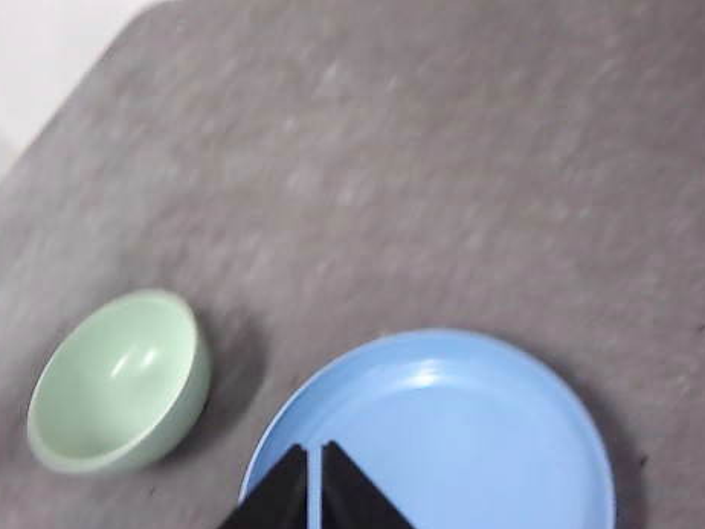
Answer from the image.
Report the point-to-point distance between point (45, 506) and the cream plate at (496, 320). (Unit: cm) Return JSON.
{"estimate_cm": null}
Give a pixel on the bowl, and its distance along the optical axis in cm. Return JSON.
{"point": [119, 380], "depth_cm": 52.0}
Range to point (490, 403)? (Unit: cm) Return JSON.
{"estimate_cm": 39.0}
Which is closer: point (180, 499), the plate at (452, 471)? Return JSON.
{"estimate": "plate at (452, 471)"}
